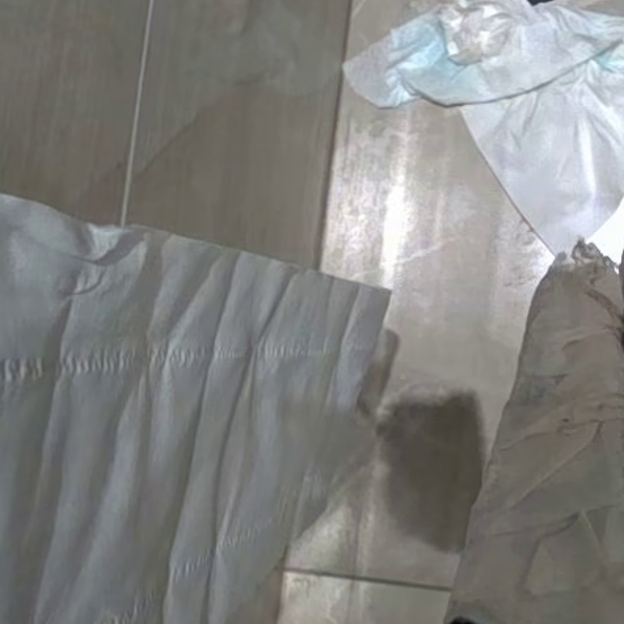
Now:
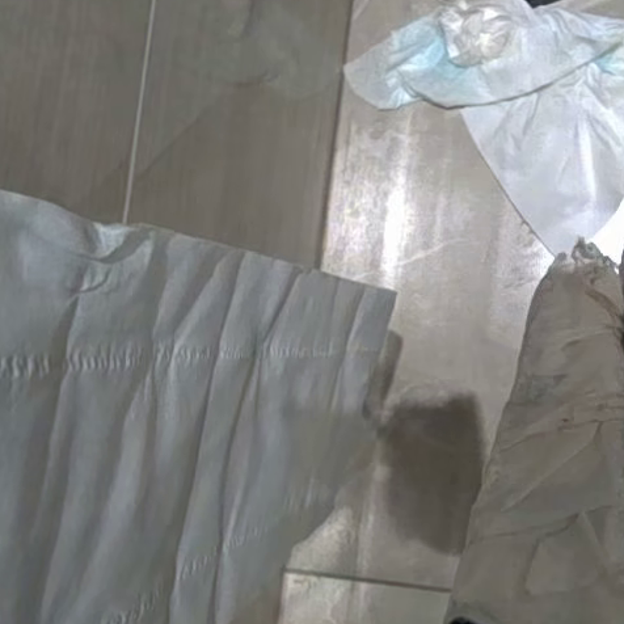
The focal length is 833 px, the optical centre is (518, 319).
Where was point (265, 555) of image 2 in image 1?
[258, 555]
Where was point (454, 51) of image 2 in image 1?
[453, 49]
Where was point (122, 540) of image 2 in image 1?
[118, 543]
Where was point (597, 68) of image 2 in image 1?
[596, 66]
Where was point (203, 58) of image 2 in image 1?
[202, 56]
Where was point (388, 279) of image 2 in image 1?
[388, 278]
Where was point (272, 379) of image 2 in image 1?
[269, 380]
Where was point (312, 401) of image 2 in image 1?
[307, 400]
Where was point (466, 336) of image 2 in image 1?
[465, 334]
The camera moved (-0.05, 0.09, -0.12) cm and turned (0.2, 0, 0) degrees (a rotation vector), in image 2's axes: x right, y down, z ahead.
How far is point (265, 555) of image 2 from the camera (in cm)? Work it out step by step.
In image 1: (258, 555)
Lens distortion: small
With the camera's turn undone = (258, 555) rotated by (-0.2, 0, 0) degrees = (258, 558)
Parallax in x = 258 - 265 = -7 px, too small to triangulate
Depth by eye ≈ 26.3 cm
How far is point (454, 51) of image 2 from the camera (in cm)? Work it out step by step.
In image 1: (453, 49)
Lens distortion: small
With the camera's turn undone = (453, 49) rotated by (-0.2, 0, 0) degrees = (453, 52)
Parallax in x = 453 - 454 = -1 px, too small to triangulate
Depth by eye ≈ 60.9 cm
